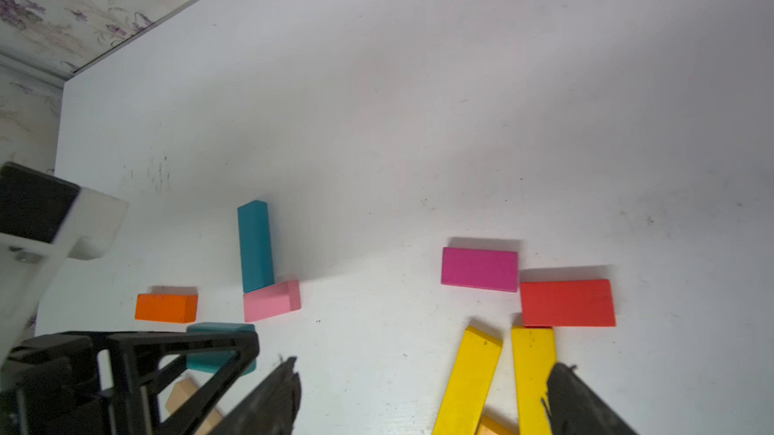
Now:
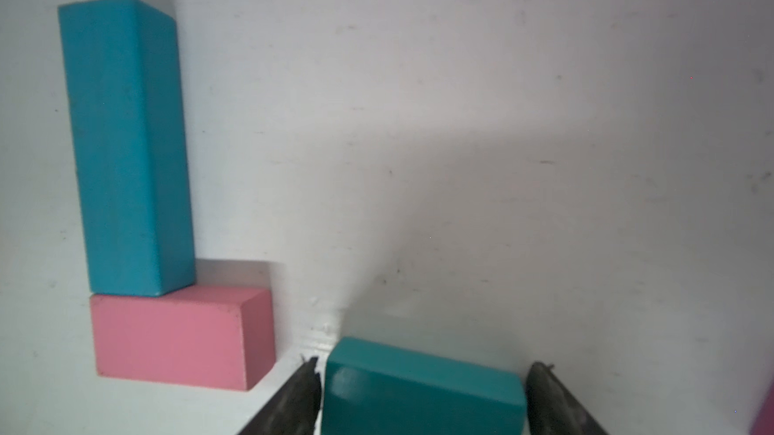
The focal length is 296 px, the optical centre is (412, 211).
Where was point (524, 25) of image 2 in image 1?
[355, 179]
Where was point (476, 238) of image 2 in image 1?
[355, 243]
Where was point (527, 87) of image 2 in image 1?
[360, 195]
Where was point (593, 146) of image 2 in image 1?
[380, 205]
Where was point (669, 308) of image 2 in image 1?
[413, 248]
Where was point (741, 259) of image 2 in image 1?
[427, 226]
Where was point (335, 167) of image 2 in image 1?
[312, 233]
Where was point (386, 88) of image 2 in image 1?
[323, 206]
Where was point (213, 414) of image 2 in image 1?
[281, 337]
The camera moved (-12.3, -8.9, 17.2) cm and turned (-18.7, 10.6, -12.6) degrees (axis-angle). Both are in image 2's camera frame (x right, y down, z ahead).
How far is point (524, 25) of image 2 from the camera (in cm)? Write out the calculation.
Match in image 1: (355, 179)
Lens distortion: small, but non-square pixels can throw off triangulation
Depth by eye ≈ 8.5 cm
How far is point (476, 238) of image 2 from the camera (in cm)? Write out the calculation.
Match in image 1: (355, 243)
Lens distortion: small
Without the rotation = (355, 243) rotated by (18.7, -10.6, 12.6) degrees = (298, 124)
Parallax in x = 298 - 476 = -178 px
Pixels from centre = 298 - 412 = -114 px
Depth = (focal length * move right - pixels from centre * move ahead) / parallax = (296 * (-12.3) - (-114) * 17.2) / (-178) = (-3640.8 - (-1960.8)) / (-178) = -1680 / (-178) = 9.4 cm
